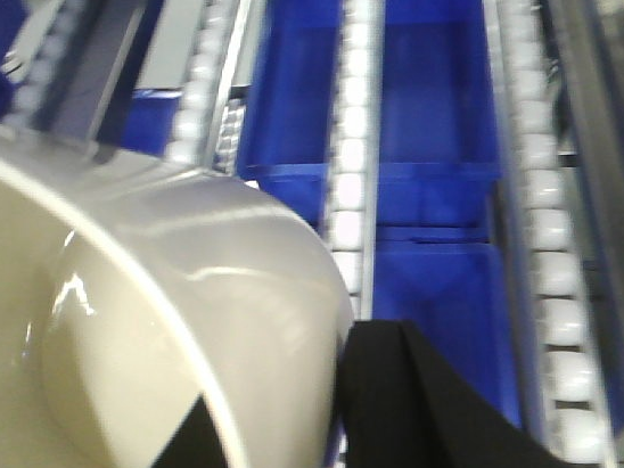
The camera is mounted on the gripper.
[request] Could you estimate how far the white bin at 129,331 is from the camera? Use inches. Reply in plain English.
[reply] Seen from the camera, the white bin at 129,331 lies at a depth of 6.0 inches.
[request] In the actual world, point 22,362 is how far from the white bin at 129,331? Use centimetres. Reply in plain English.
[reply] The segment joining point 22,362 and the white bin at 129,331 has a length of 2.8 centimetres.
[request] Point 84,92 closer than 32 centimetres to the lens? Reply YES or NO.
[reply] NO.
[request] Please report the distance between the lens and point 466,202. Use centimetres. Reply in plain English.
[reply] From the lens, point 466,202 is about 79.5 centimetres away.
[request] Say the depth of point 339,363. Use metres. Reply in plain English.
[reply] In this image, the depth of point 339,363 is roughly 0.105 metres.
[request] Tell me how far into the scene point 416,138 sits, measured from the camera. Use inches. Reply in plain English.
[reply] The depth of point 416,138 is 35.8 inches.
